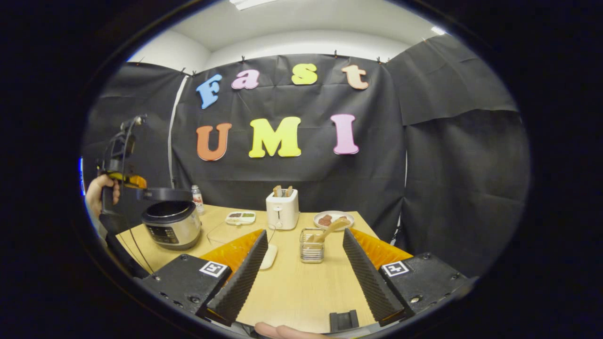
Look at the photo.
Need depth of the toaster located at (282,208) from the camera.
Looks like 62.0 centimetres.

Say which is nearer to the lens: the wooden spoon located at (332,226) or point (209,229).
It looks like the wooden spoon located at (332,226) is nearer.

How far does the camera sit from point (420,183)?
Roughly 76.3 centimetres.

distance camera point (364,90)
Depth: 91.5 centimetres.

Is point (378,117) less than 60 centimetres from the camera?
no

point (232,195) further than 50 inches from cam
no

